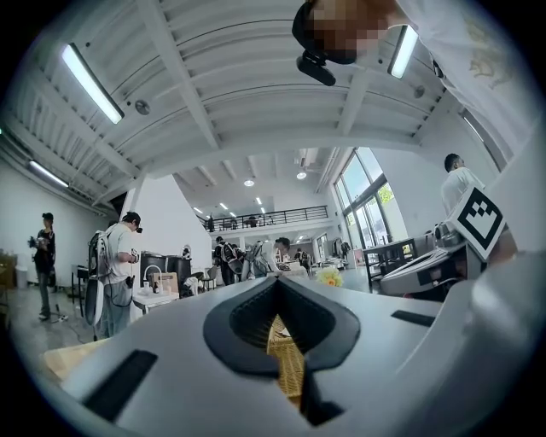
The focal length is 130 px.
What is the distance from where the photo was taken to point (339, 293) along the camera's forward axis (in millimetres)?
64

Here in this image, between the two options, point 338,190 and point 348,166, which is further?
point 338,190

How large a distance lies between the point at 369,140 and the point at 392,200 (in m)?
2.437

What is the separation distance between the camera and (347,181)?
5.218 meters

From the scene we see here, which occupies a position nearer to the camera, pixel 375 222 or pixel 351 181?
pixel 375 222

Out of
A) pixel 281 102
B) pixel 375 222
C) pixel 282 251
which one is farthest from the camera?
pixel 375 222

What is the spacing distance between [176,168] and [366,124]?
3127 millimetres

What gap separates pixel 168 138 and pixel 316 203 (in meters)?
6.156

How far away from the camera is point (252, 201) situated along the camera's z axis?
6.313m

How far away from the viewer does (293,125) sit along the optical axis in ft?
5.306

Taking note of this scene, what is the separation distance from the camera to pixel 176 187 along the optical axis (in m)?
2.999

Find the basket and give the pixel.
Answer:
(285, 359)

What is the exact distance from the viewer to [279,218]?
6.313m

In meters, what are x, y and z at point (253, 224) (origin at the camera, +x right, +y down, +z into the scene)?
(-1.031, 0.417, 6.257)

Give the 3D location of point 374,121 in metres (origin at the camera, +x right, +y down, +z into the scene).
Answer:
(1.609, -1.513, 1.476)

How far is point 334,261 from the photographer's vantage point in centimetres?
470.3

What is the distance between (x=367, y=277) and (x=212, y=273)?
13.363 feet

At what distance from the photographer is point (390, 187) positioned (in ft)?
8.771
